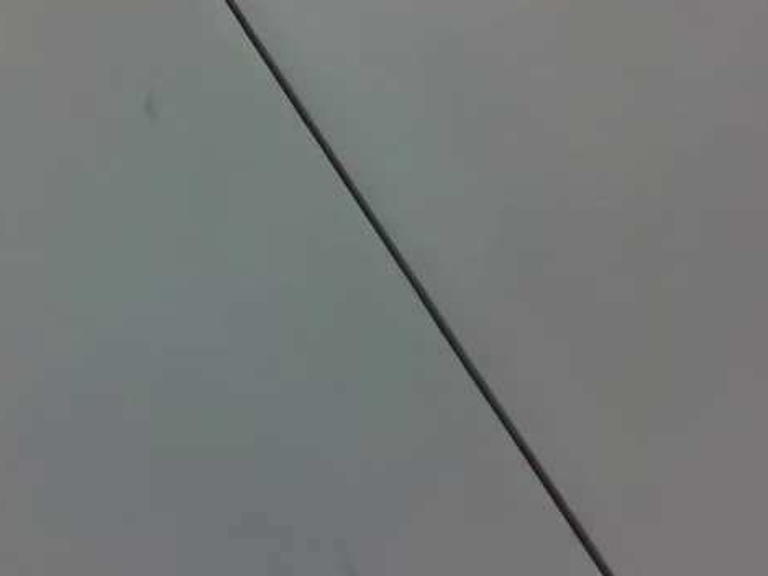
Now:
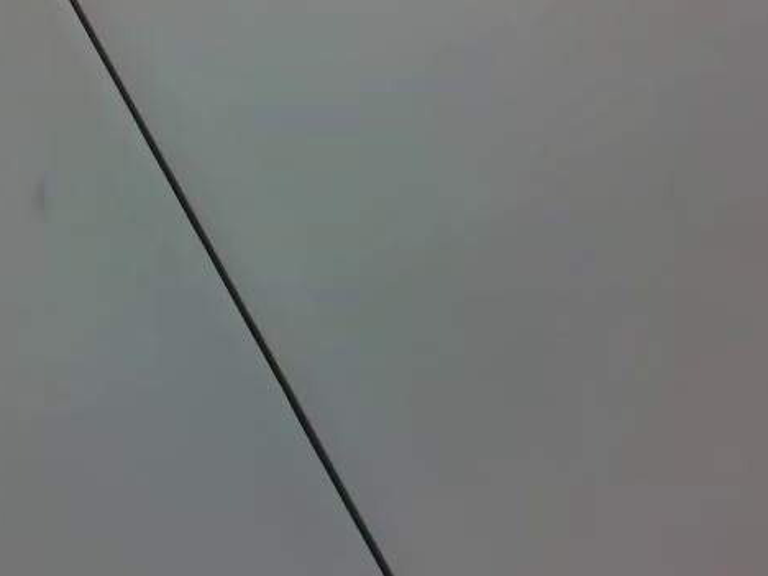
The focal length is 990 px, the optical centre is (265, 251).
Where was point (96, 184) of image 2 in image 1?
[216, 109]
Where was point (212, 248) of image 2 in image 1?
[341, 167]
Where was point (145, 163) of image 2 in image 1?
[265, 84]
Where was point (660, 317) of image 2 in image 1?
out of view
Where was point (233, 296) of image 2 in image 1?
[367, 214]
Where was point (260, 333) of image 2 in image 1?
[397, 251]
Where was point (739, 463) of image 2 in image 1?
out of view
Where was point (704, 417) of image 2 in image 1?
out of view
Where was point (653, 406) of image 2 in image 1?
out of view
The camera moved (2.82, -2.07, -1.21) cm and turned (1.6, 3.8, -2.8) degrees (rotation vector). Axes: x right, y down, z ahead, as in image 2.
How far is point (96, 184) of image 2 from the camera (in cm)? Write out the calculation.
Match in image 1: (216, 109)
Lens distortion: small
Corrected for the turn = (216, 109) rotated by (-1.6, -3.8, 2.8) degrees = (157, 133)
Parallax in x = 157 − 96 = 61 px
Pixels from centre = 157 − 265 = -108 px
Depth = (focal length × move right − pixels from centre × move ahead) / parallax = (990 × 2.82 − (-108) × (-1.21)) / 61 = (2791.8 − 130.68) / 61 = 2661.12 / 61 = 43.6 cm
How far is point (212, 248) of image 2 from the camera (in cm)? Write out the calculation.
Match in image 1: (341, 167)
Lens distortion: small
Corrected for the turn = (341, 167) rotated by (-1.6, -3.8, 2.8) degrees = (278, 197)
Parallax in x = 278 − 212 = 66 px
Pixels from centre = 278 − 265 = 13 px
Depth = (focal length × move right − pixels from centre × move ahead) / parallax = (990 × 2.82 − 13 × (-1.21)) / 66 = (2791.8 − (-15.73)) / 66 = 2807.53 / 66 = 42.5 cm
